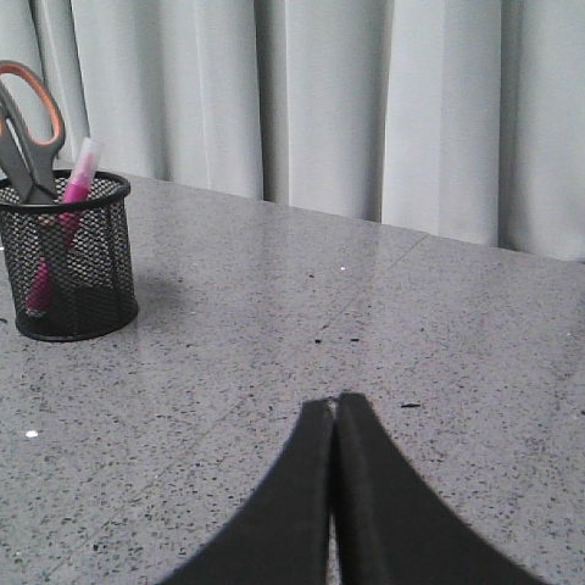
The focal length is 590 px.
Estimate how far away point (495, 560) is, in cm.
6.3
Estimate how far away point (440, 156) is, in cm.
60.5
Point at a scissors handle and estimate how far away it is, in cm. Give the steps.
Pixel: (38, 151)
Opposite edges: (16, 131), (58, 112)
Apparent size = √((58 - 16)² + (131 - 112)²) = 46 px
Actual size ≈ 3.2 cm
Depth = focal length · actual size / apparent size = 590 · 3.2 / 46 = 41.0 cm
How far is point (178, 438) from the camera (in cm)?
31.8
